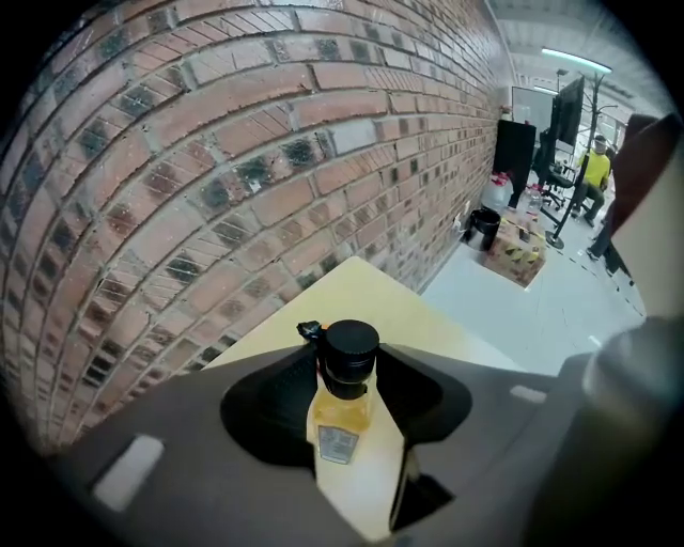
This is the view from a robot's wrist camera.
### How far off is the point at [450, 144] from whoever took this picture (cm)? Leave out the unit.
50.4

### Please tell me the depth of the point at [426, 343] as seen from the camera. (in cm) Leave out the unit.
23.0

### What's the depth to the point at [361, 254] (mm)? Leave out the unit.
460

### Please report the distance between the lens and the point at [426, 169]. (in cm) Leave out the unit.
47.3

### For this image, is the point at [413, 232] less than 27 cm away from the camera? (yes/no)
No.

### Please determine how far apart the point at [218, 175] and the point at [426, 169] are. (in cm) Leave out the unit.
59.1

